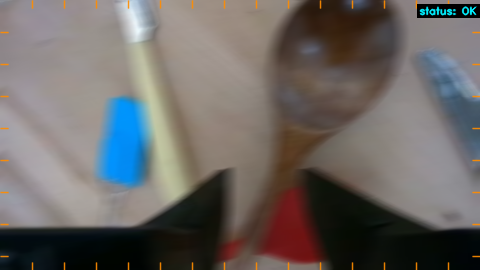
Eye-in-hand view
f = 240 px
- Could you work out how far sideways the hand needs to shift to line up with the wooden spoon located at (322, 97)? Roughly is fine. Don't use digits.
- right three centimetres
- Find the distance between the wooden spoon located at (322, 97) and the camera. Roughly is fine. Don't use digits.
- twelve centimetres
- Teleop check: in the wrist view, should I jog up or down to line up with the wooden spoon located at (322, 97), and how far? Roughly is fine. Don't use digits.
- up three centimetres
